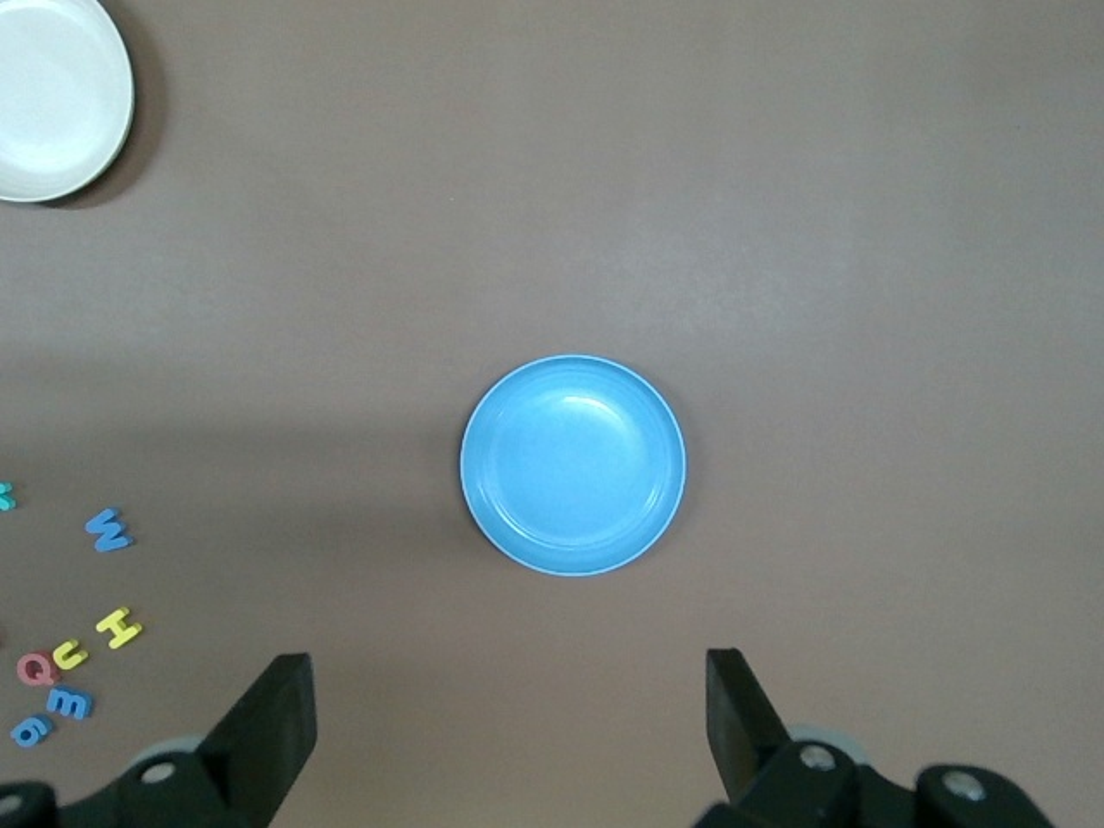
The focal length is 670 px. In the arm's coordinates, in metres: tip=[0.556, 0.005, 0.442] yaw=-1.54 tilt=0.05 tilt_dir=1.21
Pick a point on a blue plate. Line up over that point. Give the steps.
Blue plate: at (573, 456)
Going straight down, the gripper lands at: (564, 436)
Gap right in the picture ≈ 0.008 m
Gap up in the picture ≈ -0.017 m
Picture right, in the arm's axes = (cos(yaw), sin(yaw)) = (cos(-1.54), sin(-1.54)) = (0.031, -1.000)
Picture up, in the arm's axes = (-sin(yaw), cos(yaw)) = (1.000, 0.031)
Move = gap right × picture right + gap up × picture up = 0.008 × (0.031, -1.000) + (-0.017) × (1.000, 0.031) = (-0.017, -0.009) m
New position = tip + move = (0.556, 0.005) + (-0.017, -0.009) = (0.539, -0.004) m
Distance to move = √((-0.017)² + (-0.009)²) = 0.019 m
Already lined up (within 0.02 m)? 0.019 < 0.02, so yes
